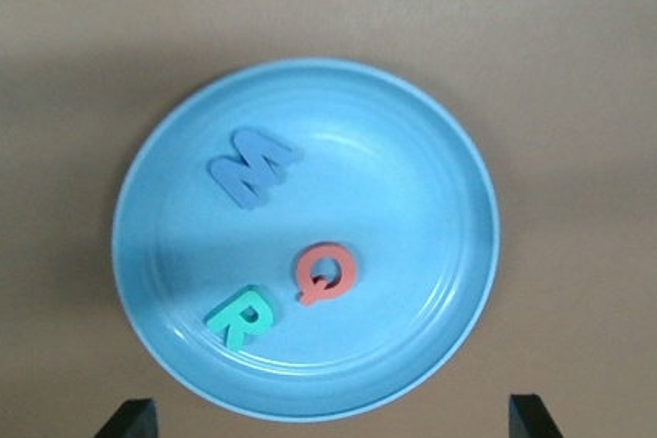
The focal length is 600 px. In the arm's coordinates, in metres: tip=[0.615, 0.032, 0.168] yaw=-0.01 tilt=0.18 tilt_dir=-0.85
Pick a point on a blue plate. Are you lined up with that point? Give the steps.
Blue plate: at (387, 147)
Where the gripper would land: (315, 223)
Offset right in the image ≈ 0.040 m
Offset up in the image ≈ 0.041 m
Image right, in the arm's axes = (cos(yaw), sin(yaw)) = (cos(-0.01), sin(-0.01)) = (1.000, -0.010)
Image up, in the arm's axes = (-sin(yaw), cos(yaw)) = (0.010, 1.000)
Move = offset right × image right + offset up × image up = 0.040 × (1.000, -0.010) + 0.041 × (0.010, 1.000) = (0.040, 0.041) m
Target = tip + move = (0.615, 0.032) + (0.040, 0.041) = (0.655, 0.073) m
Distance to move = √(0.040² + 0.041²) = 0.057 m
Lined up (within 0.02 m)? 0.057 ≥ 0.02, so no
